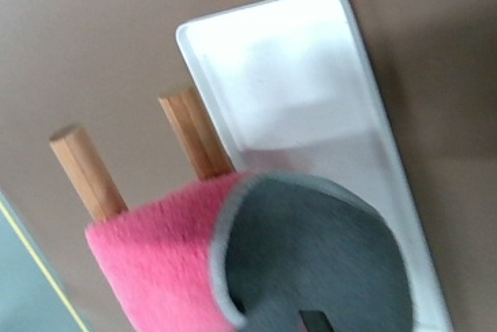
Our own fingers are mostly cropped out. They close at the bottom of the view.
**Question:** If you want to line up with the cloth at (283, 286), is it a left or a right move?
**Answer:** Right, as far as I can tell.

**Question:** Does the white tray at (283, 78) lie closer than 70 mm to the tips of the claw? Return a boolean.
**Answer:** False

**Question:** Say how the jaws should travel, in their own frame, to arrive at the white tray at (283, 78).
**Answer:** It's 6.5 cm right, 7.3 cm up and 11.7 cm forward.

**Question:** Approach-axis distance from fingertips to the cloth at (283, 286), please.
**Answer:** 4.6 cm ahead.

